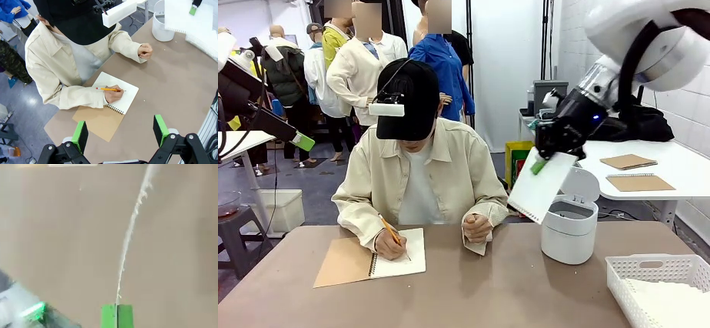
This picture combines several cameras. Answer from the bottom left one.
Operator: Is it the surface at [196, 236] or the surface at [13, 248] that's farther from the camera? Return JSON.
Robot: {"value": "surface at [13, 248]"}
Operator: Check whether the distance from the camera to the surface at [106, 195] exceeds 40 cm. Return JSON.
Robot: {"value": true}
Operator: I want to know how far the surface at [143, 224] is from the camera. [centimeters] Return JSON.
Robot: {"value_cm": 46.7}
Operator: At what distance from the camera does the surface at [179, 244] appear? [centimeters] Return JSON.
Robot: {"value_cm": 43.2}
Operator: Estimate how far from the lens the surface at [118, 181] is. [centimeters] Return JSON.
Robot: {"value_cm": 48.0}
